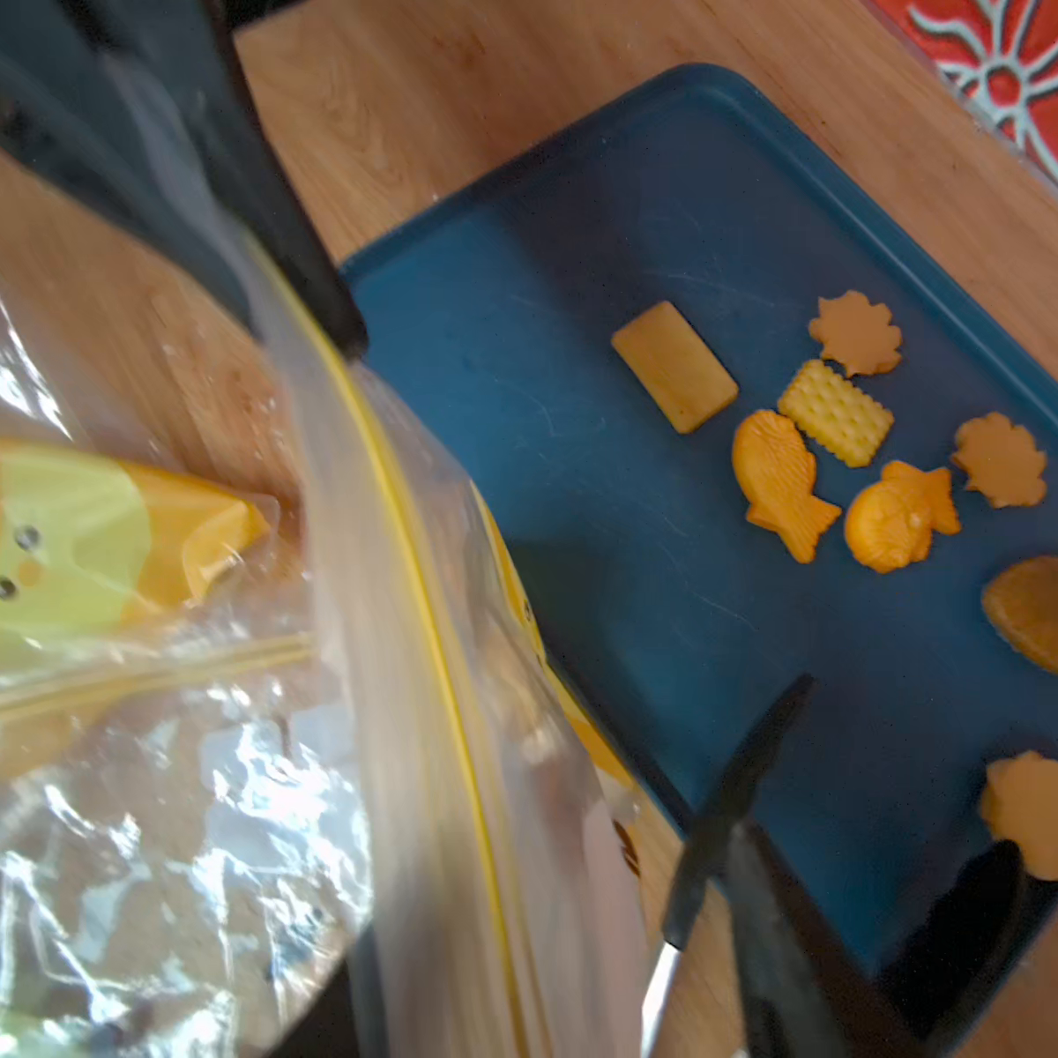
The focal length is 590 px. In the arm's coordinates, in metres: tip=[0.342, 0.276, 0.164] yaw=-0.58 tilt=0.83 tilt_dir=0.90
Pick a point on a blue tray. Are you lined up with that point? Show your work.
Blue tray: at (681, 200)
Where the gripper would land if lowered vertically: (561, 796)
Error right in the image ≈ 0.055 m
Error up in the image ≈ 0.272 m
Image right, in the arm's axes = (cos(yaw), sin(yaw)) = (cos(-0.58), sin(-0.58)) = (0.836, -0.548)
Image up, in the arm's axes = (-sin(yaw), cos(yaw)) = (0.548, 0.836)
Move = error right * image right + error up * image up = 0.055 * (0.836, -0.548) + 0.272 * (0.548, 0.836) = (0.195, 0.197) m
Target = tip + move = (0.342, 0.276) + (0.195, 0.197) = (0.537, 0.473) m
Distance to move = sqrt(0.195^2 + 0.197^2) = 0.277 m
Lined up (within 0.02 m)? 0.277 >= 0.02, so no
